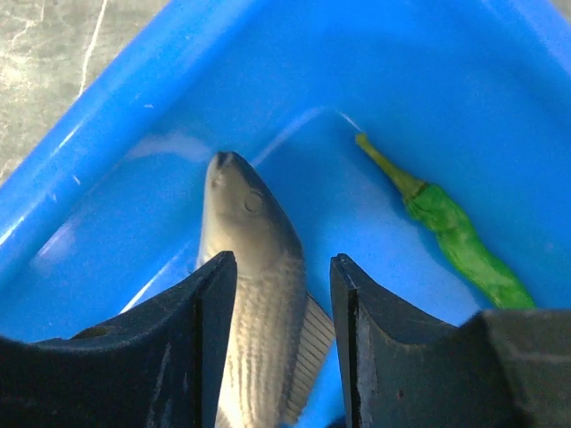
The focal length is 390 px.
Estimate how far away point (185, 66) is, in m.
0.103
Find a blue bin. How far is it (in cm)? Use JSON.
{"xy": [480, 94], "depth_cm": 13.1}
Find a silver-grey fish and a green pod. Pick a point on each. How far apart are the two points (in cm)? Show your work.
Silver-grey fish: pixel (280, 329), depth ≈ 20.0 cm
Green pod: pixel (433, 209), depth ≈ 21.1 cm
Difference in the image plane ≈ 10.4 cm
Depth difference = 21.1 - 20.0 = 1.1 cm
Straight-line distance = √(difference in the image plane² + depth difference²) = √(10.4² + 1.1²) = 10.5 cm
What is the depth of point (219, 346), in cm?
12.8
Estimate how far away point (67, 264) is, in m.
0.143
